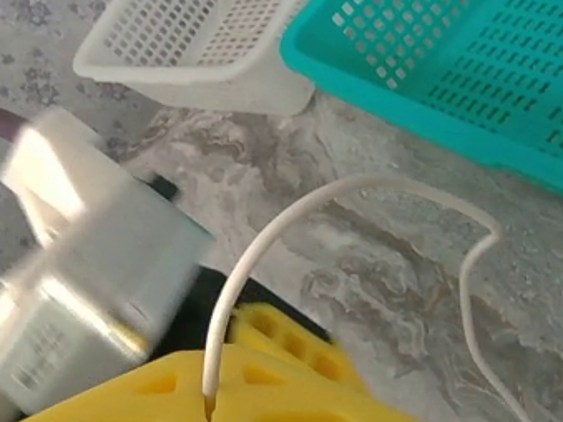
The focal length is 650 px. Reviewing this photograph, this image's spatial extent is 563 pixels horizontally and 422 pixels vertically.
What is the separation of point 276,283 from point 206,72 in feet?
0.535

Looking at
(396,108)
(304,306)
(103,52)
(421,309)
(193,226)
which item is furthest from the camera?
(103,52)

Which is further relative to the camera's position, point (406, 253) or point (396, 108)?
point (406, 253)

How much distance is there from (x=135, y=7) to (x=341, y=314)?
0.396 m

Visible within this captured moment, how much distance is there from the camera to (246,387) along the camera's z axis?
0.267 ft

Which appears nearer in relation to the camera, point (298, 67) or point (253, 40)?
point (298, 67)

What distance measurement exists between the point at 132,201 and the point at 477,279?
0.301 m

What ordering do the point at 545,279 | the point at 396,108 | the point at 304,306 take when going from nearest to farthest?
the point at 396,108
the point at 545,279
the point at 304,306

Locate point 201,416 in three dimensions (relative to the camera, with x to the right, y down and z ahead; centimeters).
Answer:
(-0.9, 2.2, 7.4)

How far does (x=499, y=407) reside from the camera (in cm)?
35.9

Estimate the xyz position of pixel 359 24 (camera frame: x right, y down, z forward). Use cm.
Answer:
(5.6, -13.4, 46.1)

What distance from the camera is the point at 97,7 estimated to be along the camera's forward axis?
2.196 feet

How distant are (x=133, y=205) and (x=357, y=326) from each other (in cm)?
30.5

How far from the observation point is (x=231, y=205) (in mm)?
545

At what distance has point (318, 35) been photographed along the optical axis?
0.449 meters

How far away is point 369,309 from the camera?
1.399 ft

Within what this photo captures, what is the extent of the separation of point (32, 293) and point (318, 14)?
36.0 cm

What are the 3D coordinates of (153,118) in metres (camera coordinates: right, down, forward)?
(-0.138, -0.099, 0.685)

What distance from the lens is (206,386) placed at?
8.1cm

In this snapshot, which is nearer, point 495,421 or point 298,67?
point 495,421

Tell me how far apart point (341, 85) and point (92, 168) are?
10.44 inches

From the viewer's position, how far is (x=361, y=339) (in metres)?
0.419

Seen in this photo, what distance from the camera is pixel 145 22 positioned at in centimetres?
65.4
